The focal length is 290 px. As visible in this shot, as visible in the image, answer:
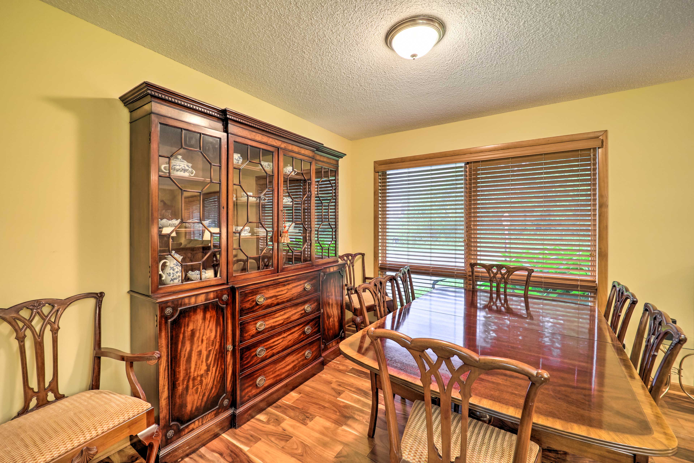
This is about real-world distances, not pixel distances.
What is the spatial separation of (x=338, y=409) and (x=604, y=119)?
3.42 m

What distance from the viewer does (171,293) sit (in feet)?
5.70

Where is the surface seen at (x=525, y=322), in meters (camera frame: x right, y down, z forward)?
(1.17, 0.60, 1.89)

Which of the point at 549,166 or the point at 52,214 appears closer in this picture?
the point at 52,214

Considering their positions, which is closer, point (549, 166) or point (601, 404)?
point (601, 404)

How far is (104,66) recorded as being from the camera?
1781 mm

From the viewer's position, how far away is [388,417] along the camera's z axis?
119 centimetres

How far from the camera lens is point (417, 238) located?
145 inches

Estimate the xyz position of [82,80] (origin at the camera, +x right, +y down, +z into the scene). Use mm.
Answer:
(-1546, -881, 1692)

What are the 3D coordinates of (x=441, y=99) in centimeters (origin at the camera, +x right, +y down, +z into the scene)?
(90, -125, 275)

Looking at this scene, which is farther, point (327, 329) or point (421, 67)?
point (327, 329)

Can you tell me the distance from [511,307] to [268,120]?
2727 millimetres

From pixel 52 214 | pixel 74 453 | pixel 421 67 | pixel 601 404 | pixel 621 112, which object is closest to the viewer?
pixel 601 404

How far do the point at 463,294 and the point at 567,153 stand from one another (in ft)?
5.73

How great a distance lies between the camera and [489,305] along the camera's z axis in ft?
7.50

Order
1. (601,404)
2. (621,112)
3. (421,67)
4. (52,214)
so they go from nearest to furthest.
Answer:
(601,404)
(52,214)
(421,67)
(621,112)

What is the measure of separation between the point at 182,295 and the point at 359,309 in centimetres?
193

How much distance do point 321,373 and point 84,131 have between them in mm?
2564

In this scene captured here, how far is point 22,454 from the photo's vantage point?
1.16 metres

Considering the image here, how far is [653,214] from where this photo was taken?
2492 mm

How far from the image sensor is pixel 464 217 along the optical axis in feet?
11.0

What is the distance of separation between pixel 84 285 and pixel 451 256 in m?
3.30

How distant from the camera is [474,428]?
1.27 metres
